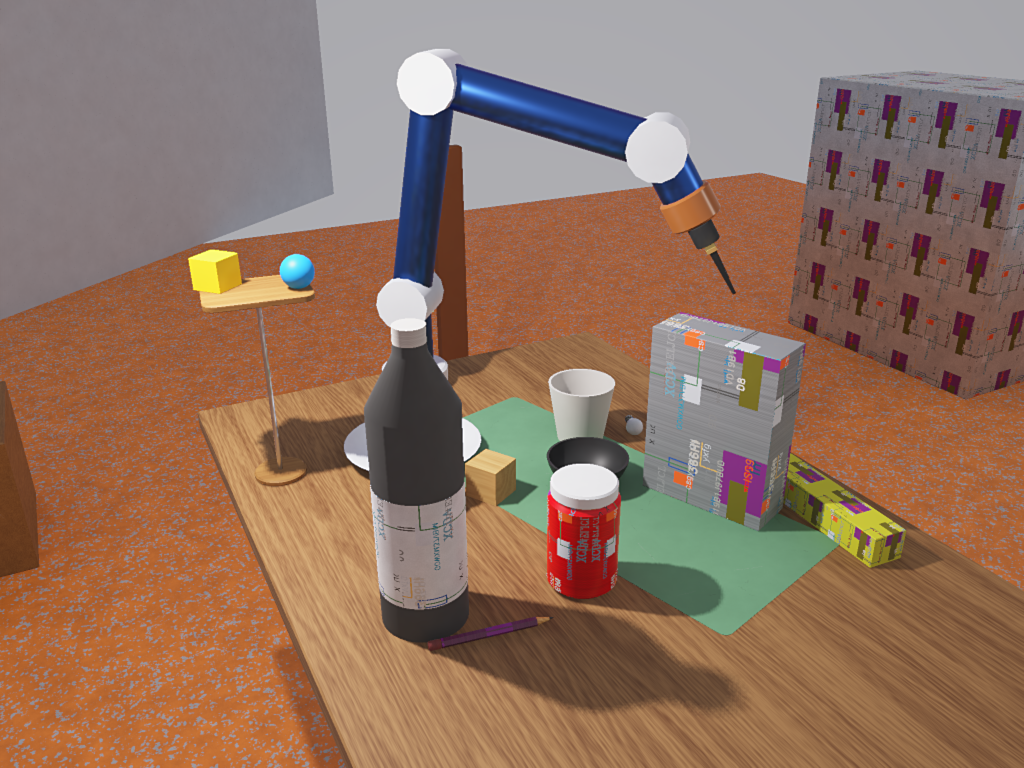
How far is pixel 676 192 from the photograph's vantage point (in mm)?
1141

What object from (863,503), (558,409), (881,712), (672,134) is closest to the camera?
(881,712)

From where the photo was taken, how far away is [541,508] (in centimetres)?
105.5

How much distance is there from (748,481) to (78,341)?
3.507 metres

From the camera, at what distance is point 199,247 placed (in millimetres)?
5098

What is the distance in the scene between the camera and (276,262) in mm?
4810

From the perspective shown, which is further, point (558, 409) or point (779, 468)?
point (558, 409)

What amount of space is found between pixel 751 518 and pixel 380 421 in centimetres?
48.2

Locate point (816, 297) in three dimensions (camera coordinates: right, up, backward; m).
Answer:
(1.295, 0.368, -3.710)

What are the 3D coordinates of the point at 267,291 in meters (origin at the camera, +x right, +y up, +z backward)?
(-0.286, 0.108, -1.022)

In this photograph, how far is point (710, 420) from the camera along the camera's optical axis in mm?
1001

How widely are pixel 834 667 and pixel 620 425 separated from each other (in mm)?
509

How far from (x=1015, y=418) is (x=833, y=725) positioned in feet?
8.947

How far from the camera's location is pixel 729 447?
3.267ft

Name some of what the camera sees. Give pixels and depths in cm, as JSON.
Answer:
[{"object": "pencil", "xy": [485, 633], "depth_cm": 84.3}]

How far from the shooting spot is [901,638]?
843mm

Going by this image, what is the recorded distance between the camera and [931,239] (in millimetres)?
3160

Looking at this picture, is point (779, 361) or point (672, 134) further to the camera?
point (672, 134)
